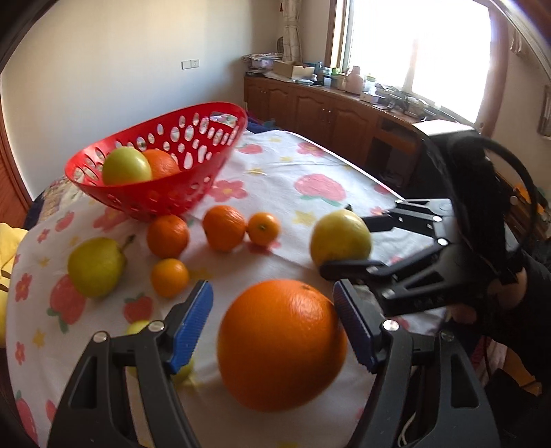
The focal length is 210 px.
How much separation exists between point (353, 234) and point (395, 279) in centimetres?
5.6

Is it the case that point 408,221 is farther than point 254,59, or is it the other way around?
point 254,59

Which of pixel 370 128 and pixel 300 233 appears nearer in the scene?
pixel 300 233

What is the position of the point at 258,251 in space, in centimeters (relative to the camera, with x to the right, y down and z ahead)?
(-1.5, 2.3, 22.4)

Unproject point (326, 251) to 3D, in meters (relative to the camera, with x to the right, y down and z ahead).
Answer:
(0.045, 0.019, 0.174)

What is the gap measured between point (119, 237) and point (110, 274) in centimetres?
8.8

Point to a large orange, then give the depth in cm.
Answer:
(281,345), 8.4 cm

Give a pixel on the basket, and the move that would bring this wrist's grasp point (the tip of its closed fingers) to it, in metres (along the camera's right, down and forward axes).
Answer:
[165, 200], offset (-0.107, -0.064, 0.060)

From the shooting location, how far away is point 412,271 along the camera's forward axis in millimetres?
123

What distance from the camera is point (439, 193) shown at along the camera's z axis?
0.628 meters

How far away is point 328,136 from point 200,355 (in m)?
1.583

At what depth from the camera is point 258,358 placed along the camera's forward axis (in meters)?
0.082

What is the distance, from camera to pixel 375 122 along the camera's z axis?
1076 mm

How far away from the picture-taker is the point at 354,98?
1.145 meters

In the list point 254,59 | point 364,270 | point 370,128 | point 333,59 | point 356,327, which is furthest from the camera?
point 254,59

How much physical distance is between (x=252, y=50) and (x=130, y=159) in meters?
2.328

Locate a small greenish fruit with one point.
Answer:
(138, 326)

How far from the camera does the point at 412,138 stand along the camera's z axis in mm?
981

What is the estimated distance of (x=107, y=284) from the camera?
15.0 centimetres

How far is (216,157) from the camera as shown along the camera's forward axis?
189 mm
